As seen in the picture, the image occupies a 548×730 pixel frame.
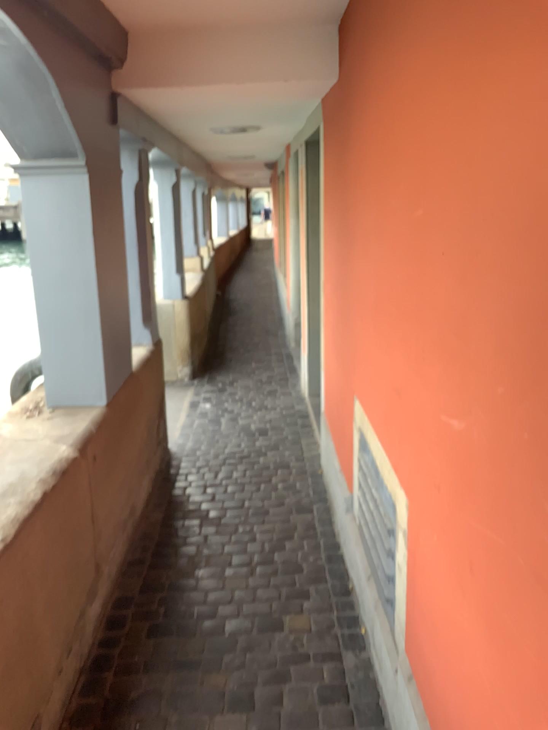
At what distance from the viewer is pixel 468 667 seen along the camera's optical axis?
1.14 meters

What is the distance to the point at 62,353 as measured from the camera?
250 centimetres

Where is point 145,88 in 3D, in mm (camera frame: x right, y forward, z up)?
(-549, 2645, 1161)

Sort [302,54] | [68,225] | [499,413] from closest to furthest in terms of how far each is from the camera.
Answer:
[499,413] < [68,225] < [302,54]

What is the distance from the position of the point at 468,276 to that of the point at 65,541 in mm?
1475

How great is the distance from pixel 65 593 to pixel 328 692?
0.88m

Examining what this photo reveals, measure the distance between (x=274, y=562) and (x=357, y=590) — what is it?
46cm

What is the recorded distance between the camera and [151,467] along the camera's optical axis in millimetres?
3367

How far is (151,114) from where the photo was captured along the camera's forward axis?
322cm

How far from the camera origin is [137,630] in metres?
2.25

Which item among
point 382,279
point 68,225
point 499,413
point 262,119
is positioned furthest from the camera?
point 262,119

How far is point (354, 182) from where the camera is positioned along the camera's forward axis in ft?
7.41

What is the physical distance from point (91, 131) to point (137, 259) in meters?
1.15

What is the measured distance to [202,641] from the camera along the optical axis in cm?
218

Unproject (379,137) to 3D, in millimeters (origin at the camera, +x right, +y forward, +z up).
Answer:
(315, 1807, 650)

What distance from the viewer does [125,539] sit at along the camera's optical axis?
2721mm

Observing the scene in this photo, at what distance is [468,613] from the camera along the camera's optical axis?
112cm

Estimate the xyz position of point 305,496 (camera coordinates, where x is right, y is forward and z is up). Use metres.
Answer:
(0.17, 3.27, -0.74)

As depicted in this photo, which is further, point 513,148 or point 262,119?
point 262,119

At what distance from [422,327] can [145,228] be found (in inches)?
93.3

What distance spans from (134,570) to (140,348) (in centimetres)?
125

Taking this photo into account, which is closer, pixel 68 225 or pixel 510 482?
pixel 510 482

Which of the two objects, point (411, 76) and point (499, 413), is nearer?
point (499, 413)
